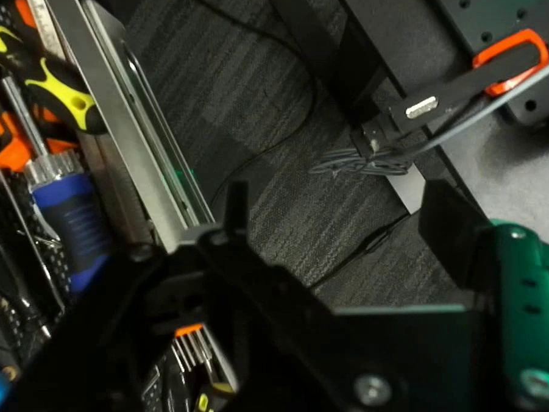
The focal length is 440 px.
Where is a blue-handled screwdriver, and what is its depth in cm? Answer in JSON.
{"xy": [61, 185], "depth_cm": 27.4}
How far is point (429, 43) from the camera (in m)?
0.312
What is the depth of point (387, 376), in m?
0.072
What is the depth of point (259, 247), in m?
1.089
